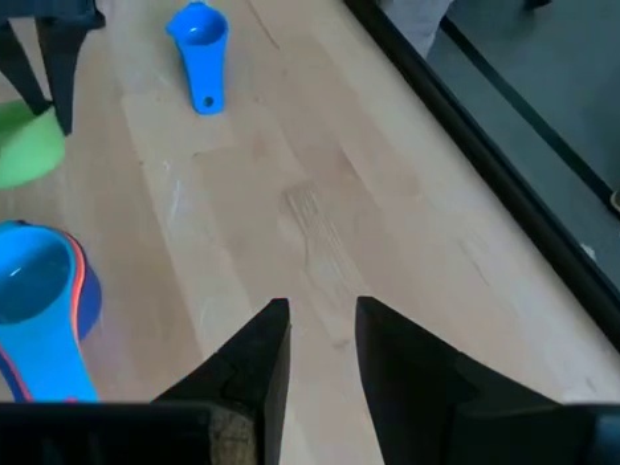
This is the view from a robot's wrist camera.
<question>Is 'go left' good advice for getting the gripper to the blue cup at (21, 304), judging by the camera view?</question>
<answer>Yes</answer>
<question>Someone directly in front of the camera, looking back at it, wants to face the blue cup. Should they turn left or right?</question>
<answer>Right</answer>
